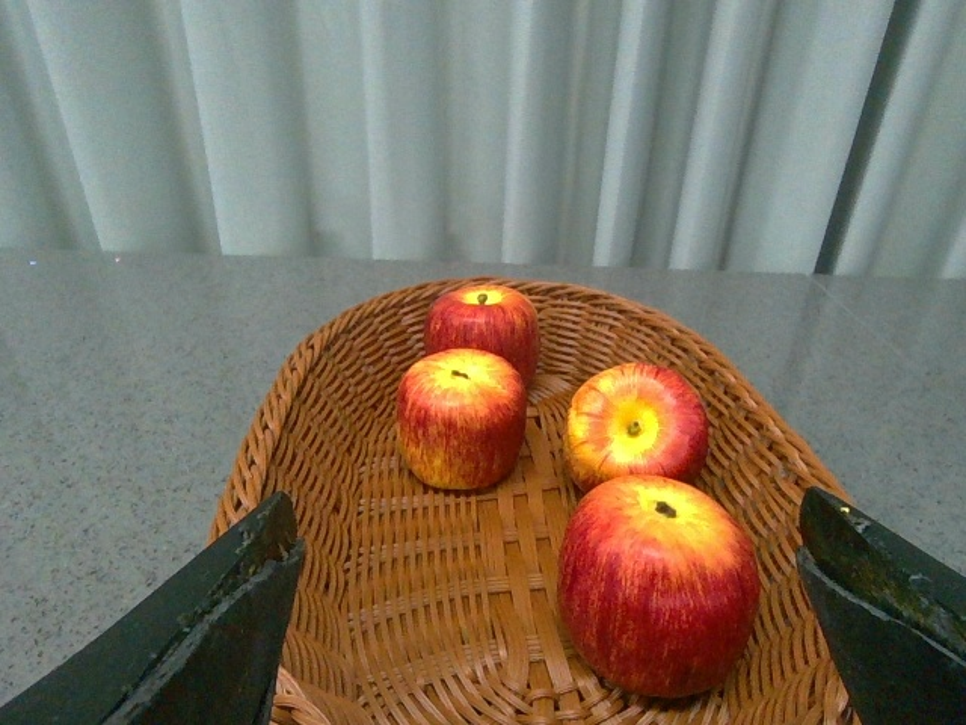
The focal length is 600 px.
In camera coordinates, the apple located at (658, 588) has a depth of 18.7 centimeters.
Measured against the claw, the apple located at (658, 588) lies right.
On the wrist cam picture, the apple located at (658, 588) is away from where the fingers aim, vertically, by 8.3 centimeters down.
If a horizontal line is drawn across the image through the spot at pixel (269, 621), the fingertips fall above it.
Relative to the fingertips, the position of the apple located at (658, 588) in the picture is lower.
